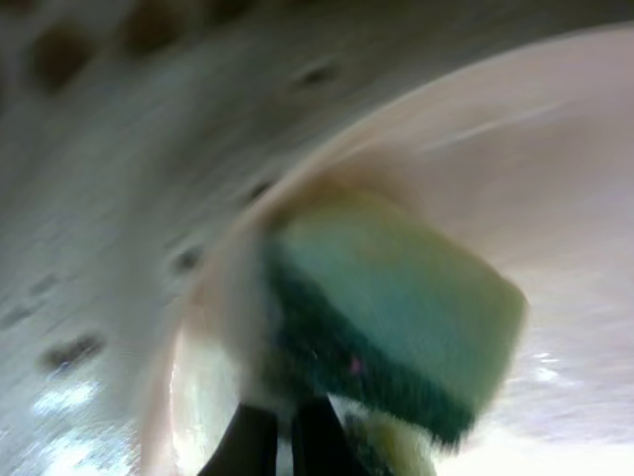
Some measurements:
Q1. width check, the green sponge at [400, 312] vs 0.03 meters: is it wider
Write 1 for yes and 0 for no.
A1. 1

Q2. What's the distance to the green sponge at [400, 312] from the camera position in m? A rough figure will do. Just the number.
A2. 0.09

